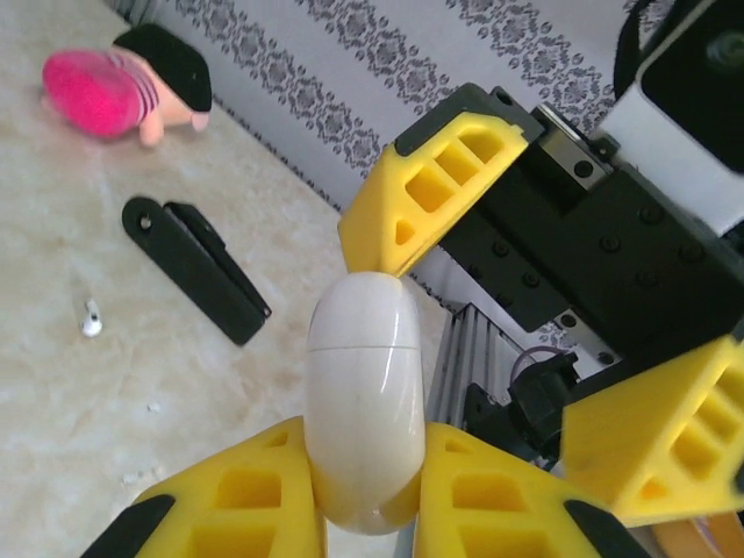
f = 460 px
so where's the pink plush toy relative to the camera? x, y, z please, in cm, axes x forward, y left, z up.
(46.7, 22.3, 20.5)
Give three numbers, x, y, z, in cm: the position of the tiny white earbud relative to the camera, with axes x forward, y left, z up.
(31.2, 18.8, -2.9)
